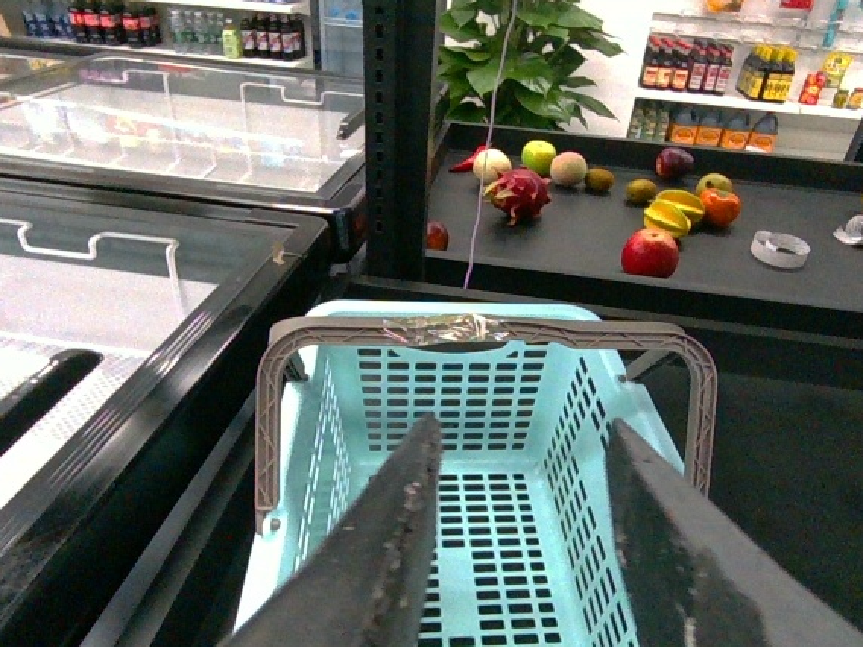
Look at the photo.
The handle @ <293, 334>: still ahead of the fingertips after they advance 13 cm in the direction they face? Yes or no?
yes

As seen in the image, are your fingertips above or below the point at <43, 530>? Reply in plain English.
The fingertips appear above the point at <43, 530> in the image.

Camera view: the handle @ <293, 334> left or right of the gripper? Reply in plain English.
Compared with the jaws, the handle @ <293, 334> is off to the left.

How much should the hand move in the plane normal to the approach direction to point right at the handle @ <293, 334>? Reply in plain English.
The in-plane displacement from the gripper axis to the handle @ <293, 334> amounts to 11.1 cm to the left and 12.5 cm down.

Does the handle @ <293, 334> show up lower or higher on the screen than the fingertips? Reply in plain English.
In the frame, the handle @ <293, 334> appears higher than the fingertips.

